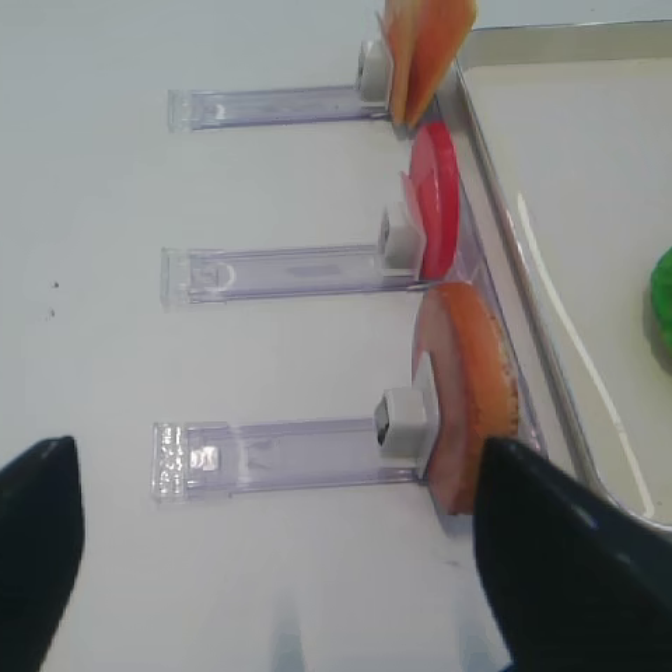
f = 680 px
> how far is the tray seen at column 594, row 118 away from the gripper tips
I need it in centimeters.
about 43.8 cm
